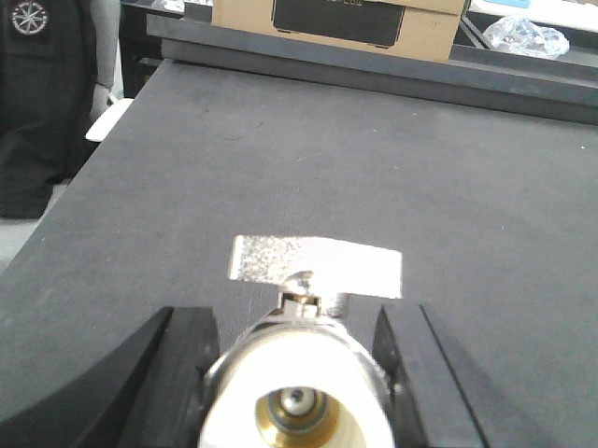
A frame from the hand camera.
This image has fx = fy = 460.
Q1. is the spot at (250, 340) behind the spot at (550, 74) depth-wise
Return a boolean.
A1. False

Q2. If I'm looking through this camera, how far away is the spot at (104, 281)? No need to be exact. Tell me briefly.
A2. 45 cm from the camera.

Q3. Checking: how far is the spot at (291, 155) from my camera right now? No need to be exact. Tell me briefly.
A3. Approximately 70 cm.

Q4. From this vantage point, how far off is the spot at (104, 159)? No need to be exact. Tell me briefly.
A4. About 62 cm.

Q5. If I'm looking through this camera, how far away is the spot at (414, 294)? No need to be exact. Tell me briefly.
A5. About 50 cm from the camera.

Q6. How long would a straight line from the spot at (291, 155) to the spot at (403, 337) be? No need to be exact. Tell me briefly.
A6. I'd say 62 cm.

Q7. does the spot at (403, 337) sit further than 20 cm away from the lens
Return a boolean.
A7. False

